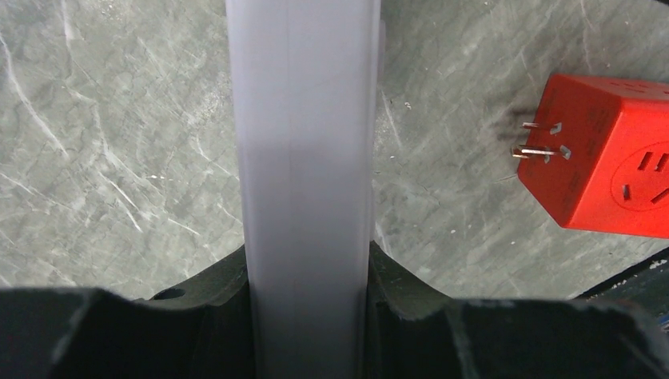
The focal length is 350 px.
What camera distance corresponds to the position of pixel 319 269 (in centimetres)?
8.3

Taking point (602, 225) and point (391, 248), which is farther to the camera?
point (391, 248)

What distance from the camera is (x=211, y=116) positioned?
0.583 feet

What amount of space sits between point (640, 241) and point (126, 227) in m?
0.338

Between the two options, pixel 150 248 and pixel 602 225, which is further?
pixel 150 248

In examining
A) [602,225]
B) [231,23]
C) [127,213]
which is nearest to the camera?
[231,23]

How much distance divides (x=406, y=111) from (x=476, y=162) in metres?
0.054

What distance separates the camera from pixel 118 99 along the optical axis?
0.559 ft

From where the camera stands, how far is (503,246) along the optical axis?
0.231 m

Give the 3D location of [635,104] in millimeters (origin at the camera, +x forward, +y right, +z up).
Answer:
(127, 112, 32)

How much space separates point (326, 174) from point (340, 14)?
32 millimetres

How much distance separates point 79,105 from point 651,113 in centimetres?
24.9

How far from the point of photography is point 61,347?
0.105 feet

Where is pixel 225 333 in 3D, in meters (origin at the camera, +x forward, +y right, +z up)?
(0.069, -0.022, -0.029)

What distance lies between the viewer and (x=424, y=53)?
0.170 m

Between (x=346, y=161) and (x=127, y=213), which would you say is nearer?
(x=346, y=161)

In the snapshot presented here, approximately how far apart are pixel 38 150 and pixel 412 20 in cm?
20.3

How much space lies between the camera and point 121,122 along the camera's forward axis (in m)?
0.176

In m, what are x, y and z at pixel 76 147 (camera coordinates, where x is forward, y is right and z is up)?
(0.180, -0.137, 0.022)

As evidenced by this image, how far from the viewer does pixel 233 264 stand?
98 millimetres

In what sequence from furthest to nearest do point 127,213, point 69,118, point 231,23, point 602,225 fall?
point 127,213 → point 69,118 → point 602,225 → point 231,23

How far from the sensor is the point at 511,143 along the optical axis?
0.196 meters

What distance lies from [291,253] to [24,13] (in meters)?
0.172
